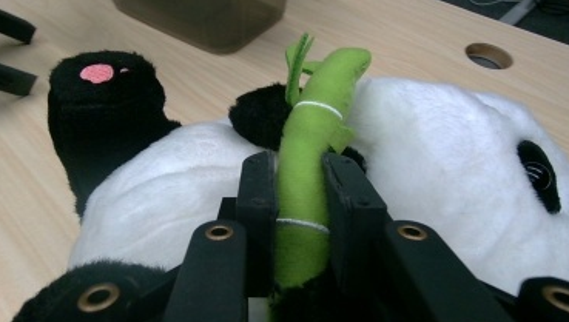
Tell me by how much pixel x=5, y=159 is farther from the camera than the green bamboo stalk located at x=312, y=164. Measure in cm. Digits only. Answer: 17
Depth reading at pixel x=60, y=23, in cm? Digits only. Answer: 38
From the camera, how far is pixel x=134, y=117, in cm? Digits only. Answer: 11
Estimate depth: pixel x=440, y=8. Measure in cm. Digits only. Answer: 44
